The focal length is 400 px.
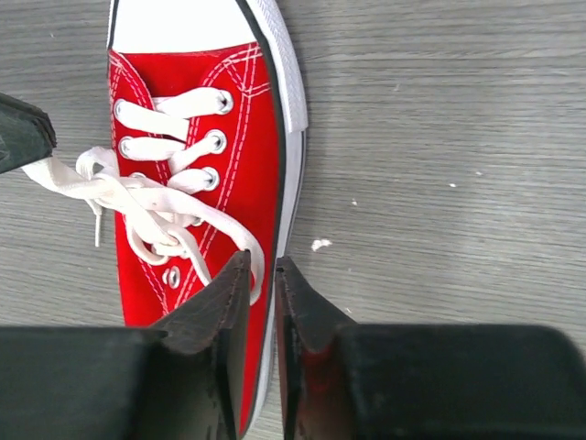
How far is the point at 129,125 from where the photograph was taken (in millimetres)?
165

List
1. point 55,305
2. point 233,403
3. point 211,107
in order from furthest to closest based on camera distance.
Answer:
point 55,305 → point 211,107 → point 233,403

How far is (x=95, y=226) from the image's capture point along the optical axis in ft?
0.768

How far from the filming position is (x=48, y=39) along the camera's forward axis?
21.9 centimetres

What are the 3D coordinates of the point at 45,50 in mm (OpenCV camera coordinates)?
(-145, -99, 221)

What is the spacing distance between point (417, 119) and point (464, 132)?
0.021m

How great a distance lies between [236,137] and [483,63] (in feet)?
0.363

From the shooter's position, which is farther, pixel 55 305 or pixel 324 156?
pixel 55 305

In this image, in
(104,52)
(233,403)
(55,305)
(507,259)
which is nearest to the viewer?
(233,403)

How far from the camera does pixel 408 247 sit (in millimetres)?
194

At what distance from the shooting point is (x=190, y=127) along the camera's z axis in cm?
16.5

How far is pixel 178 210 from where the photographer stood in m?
0.152

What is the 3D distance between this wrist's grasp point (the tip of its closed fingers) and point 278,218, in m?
0.034

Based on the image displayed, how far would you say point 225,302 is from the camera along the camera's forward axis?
0.097 meters

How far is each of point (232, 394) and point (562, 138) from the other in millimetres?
169

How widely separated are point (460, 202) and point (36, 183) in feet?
0.803

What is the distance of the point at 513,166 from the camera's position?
178 millimetres

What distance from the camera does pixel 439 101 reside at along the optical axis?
0.180 meters

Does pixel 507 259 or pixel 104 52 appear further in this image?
pixel 104 52

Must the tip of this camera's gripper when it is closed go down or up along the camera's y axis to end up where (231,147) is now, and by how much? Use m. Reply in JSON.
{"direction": "up", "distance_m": 0.047}

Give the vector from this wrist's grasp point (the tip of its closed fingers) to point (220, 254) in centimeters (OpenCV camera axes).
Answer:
(-1.8, -0.3, 1.6)

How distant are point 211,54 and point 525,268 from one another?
16.5cm

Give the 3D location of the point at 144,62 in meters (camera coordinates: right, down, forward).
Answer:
(-0.063, -0.066, 0.162)

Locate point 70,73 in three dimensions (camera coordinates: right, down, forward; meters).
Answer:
(-0.129, -0.085, 0.220)

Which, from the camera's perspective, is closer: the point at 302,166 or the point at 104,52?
the point at 302,166

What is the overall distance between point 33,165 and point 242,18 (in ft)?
0.311

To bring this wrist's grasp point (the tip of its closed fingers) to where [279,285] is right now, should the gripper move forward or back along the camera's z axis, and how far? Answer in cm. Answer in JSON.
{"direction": "back", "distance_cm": 3.7}
